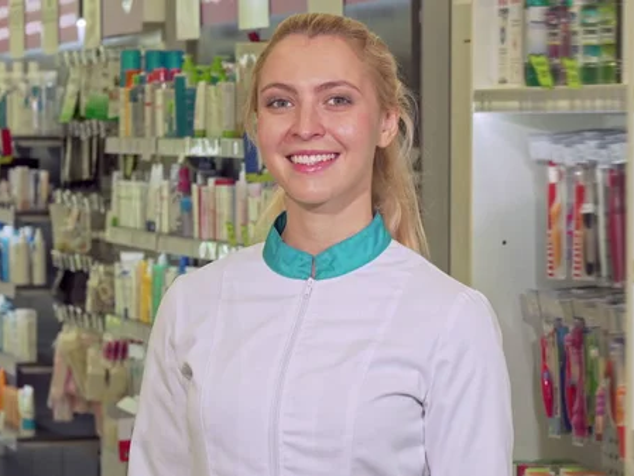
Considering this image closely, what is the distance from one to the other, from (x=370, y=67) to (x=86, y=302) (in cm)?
482

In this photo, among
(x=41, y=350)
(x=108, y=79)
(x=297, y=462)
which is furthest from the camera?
(x=41, y=350)

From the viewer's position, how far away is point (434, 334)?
1992mm

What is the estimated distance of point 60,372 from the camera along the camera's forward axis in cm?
710

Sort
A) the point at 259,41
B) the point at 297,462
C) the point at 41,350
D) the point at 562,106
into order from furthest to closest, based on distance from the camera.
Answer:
the point at 41,350, the point at 259,41, the point at 562,106, the point at 297,462

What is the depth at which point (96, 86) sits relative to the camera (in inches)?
268

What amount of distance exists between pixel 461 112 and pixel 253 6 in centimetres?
128

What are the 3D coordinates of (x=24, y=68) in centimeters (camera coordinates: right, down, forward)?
(-172, -100, 881)

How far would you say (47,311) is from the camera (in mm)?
8142

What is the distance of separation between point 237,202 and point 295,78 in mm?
3030

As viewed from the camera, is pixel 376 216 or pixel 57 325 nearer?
pixel 376 216

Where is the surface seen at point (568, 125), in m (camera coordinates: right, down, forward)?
(0.66, -0.30, 3.95)

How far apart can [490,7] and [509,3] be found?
0.08 meters

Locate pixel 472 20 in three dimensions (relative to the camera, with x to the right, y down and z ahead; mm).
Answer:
(395, -554, 3838)

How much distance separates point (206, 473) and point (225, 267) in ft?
1.03

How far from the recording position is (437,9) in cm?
434

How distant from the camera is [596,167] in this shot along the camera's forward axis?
11.9 feet

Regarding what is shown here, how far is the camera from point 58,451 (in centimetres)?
753

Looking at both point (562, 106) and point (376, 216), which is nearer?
point (376, 216)

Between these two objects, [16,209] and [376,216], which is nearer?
[376,216]

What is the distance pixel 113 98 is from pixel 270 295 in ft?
14.5

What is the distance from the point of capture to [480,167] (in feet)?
12.6

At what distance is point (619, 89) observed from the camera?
130 inches
